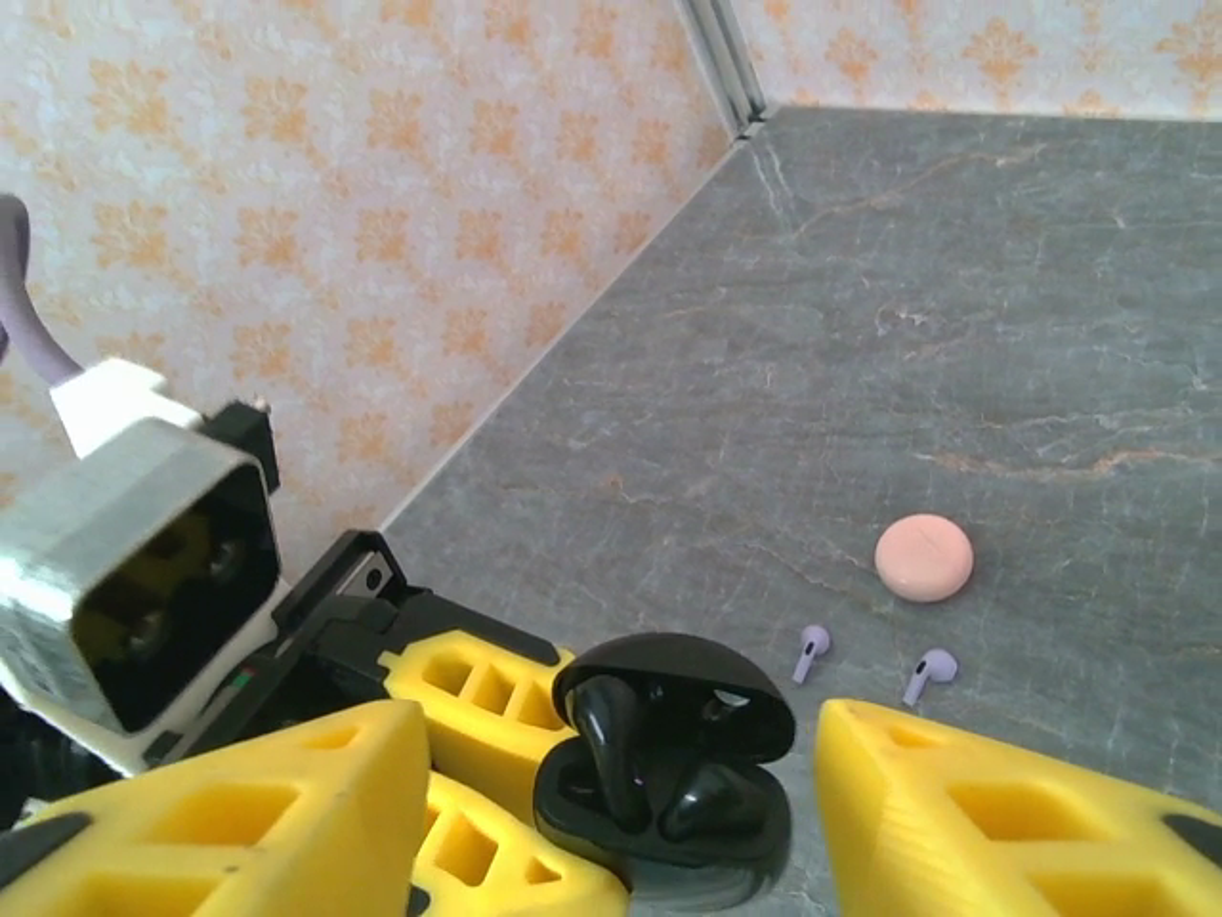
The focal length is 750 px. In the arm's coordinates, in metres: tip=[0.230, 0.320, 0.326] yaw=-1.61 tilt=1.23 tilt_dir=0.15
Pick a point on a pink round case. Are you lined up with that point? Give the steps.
Pink round case: pixel (925, 558)
Spot straight below the gripper: (766, 839)
Gap right in the image ~ 0.033 m
Gap up in the image ~ 0.185 m
Image right, in the arm's axes = (cos(yaw), sin(yaw)) = (cos(-1.61), sin(-1.61)) = (-0.039, -0.999)
Image up, in the arm's axes = (-sin(yaw), cos(yaw)) = (0.999, -0.039)
Move = gap right * image right + gap up * image up = 0.033 * (-0.039, -0.999) + 0.185 * (0.999, -0.039) = (0.184, -0.040) m
New position = tip + move = (0.230, 0.320) + (0.184, -0.040) = (0.414, 0.280) m
Distance to move = sqrt(0.184**2 + (-0.040)**2) = 0.188 m
Lined up (within 0.02 m)? 0.188 >= 0.02, so no
